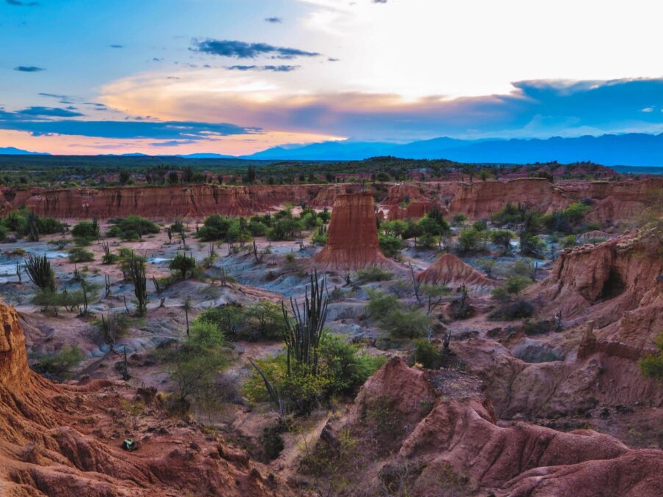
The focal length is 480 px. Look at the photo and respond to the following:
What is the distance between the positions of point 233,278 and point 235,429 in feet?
79.5

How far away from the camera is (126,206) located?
2986 inches

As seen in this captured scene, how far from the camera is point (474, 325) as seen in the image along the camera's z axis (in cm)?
2543

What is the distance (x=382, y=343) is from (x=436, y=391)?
37.4 ft

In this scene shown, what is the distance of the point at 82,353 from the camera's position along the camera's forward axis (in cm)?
2184

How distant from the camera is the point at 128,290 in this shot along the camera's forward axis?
3577cm

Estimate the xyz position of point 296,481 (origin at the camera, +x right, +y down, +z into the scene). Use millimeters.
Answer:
(-840, 5602, 11585)

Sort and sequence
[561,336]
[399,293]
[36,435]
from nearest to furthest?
[36,435] < [561,336] < [399,293]

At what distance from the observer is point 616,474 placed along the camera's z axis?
7892 millimetres

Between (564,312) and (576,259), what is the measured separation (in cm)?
286

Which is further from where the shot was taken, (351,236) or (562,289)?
(351,236)

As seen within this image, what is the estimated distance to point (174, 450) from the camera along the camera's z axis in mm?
9129

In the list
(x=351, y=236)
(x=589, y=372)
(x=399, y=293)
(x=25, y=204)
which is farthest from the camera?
(x=25, y=204)

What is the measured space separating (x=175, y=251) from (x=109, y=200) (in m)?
29.3

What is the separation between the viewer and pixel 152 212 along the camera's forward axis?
75988 mm

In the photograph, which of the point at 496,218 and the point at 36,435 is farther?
the point at 496,218

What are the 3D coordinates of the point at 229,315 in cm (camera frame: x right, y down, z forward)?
(-562, 368, 2640)

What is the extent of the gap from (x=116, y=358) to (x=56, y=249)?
3870 cm

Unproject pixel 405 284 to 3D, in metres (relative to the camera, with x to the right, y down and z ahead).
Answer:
(5.26, 2.60, 34.43)

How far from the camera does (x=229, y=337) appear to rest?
2542 cm

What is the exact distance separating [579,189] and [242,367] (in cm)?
5830

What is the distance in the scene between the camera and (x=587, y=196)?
202 ft

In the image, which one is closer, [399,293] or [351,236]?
[399,293]
